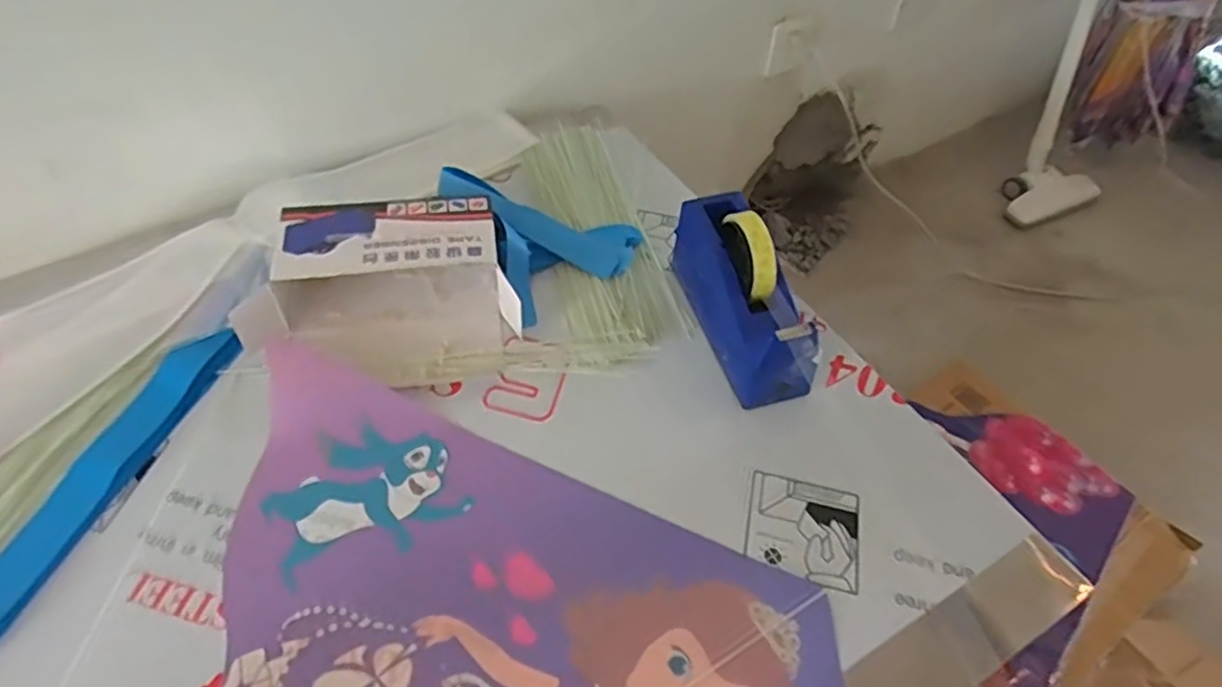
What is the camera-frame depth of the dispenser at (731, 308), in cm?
68.6
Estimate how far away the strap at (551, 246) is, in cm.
79.5
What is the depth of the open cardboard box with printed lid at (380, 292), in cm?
70.1
